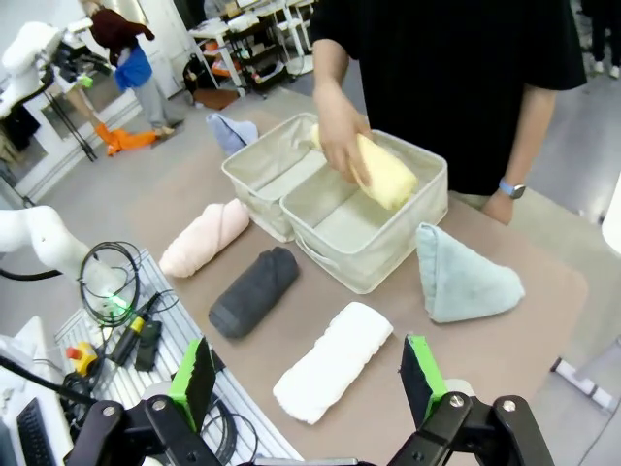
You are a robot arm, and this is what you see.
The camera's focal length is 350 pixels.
Question: Please tell me the depth of the white towel @ (335, 362) as seen from the camera. Give it in cm. Number only.
Answer: 52.7

Question: Let's figure out how wide the white towel @ (335, 362) is. Give it in cm. Number only.
Answer: 8.7

